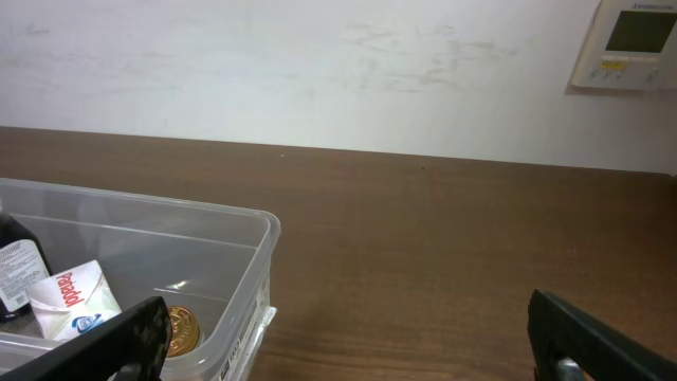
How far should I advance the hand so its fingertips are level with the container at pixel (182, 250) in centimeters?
about 16.5 centimetres

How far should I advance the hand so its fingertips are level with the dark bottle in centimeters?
about 14.9 centimetres

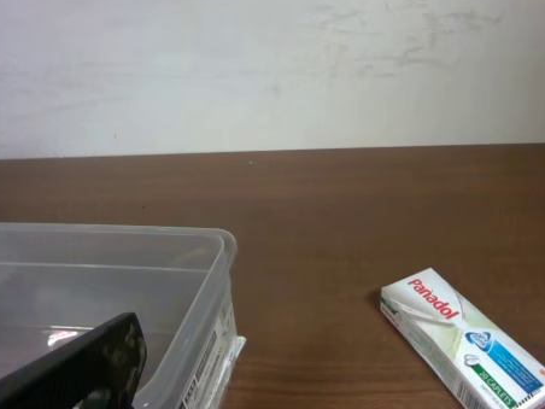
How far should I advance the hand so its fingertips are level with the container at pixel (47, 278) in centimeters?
about 16.4 centimetres

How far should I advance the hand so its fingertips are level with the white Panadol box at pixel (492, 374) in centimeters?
about 9.8 centimetres

